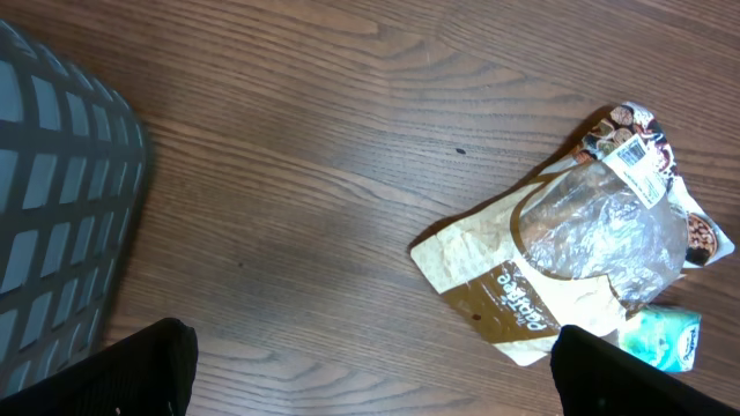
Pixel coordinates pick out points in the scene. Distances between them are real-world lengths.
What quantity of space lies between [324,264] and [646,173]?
10.28 inches

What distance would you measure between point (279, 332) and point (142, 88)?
223 mm

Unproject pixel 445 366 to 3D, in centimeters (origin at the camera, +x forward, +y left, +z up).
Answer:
(33.0, -6.5, -13.9)

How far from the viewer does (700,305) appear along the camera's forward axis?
0.348 meters

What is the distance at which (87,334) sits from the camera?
9.78 inches

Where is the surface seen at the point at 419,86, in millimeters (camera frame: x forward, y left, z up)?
(309, -39, 101)

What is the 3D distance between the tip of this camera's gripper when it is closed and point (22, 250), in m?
0.159

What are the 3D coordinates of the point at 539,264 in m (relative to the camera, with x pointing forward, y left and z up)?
(0.279, -0.125, -0.041)

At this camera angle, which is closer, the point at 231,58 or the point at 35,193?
the point at 35,193

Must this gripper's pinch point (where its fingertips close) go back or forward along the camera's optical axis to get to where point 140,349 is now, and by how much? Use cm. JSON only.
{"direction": "back", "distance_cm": 1.8}

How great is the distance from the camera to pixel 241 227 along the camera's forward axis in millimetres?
304

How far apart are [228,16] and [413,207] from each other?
21.1cm

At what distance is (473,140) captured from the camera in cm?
31.6

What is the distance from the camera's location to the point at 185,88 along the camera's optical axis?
29.2cm

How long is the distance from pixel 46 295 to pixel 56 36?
214mm

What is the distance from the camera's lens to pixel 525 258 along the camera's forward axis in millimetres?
280

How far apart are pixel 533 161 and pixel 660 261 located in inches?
4.75

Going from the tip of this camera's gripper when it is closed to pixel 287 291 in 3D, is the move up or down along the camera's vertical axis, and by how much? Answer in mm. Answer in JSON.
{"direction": "down", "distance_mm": 35}

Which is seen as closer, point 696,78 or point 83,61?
point 83,61

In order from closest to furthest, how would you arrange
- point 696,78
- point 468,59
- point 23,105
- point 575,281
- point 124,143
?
1. point 23,105
2. point 124,143
3. point 575,281
4. point 468,59
5. point 696,78

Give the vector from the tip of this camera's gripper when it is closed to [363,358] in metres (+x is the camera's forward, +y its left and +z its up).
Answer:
(0.227, 0.006, -0.095)

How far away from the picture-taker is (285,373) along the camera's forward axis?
317 millimetres

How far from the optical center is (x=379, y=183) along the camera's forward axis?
31.2cm

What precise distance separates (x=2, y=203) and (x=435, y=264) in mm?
255

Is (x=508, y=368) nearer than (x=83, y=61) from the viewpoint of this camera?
No

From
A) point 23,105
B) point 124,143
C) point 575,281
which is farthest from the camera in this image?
point 575,281

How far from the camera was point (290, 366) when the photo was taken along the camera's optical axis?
1.041ft
